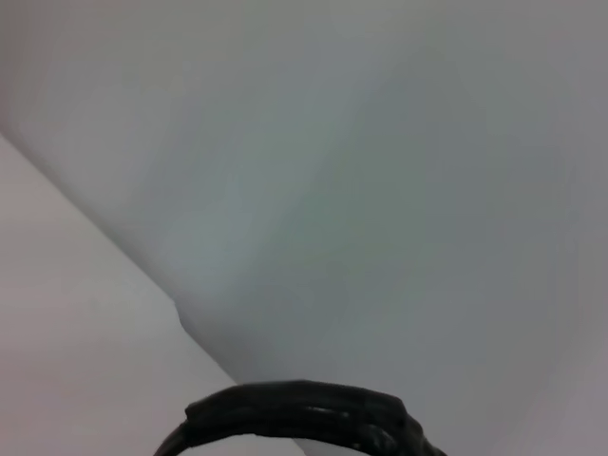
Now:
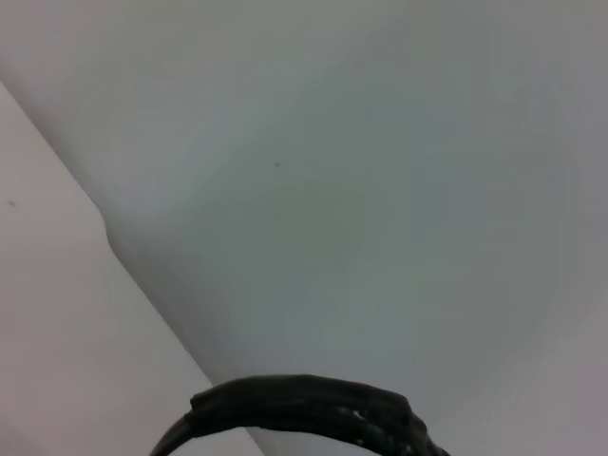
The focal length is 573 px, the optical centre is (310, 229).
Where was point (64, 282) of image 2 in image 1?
[147, 361]
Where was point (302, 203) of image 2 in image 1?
[346, 250]
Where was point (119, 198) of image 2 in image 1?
[189, 281]
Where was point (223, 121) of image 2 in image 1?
[264, 193]
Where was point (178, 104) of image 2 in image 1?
[224, 188]
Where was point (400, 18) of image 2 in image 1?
[397, 66]
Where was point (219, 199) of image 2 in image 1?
[273, 262]
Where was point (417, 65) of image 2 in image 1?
[422, 101]
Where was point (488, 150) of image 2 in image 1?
[505, 161]
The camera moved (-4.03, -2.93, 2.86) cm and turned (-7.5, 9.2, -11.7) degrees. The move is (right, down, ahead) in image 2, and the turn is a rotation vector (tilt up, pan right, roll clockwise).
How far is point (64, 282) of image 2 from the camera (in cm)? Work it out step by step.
Match in image 1: (147, 361)
Lens distortion: small
Corrected for the turn = (147, 361) rotated by (7.5, -9.2, 11.7) degrees = (29, 243)
Disparity in y = 243 - 282 = -39 px
Pixels from centre = 243 - 229 = 14 px
Depth = (focal length · move down - pixels from centre · move ahead) / disparity = (573 · (-2.93) - 14 · 2.86) / (-39) = (-1678.89 - 40.04) / (-39) = -1718.93 / (-39) = 44.1 cm
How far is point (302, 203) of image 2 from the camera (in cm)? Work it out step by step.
Match in image 1: (346, 250)
Lens distortion: small
Corrected for the turn = (346, 250) rotated by (7.5, -9.2, 11.7) degrees = (257, 173)
Disparity in x = 257 - 302 = -45 px
Pixels from centre = 257 - 310 = -53 px
Depth = (focal length · move right - pixels from centre · move ahead) / disparity = (573 · (-4.03) - (-53) · 2.86) / (-45) = (-2309.19 - (-151.58)) / (-45) = -2157.61 / (-45) = 47.9 cm
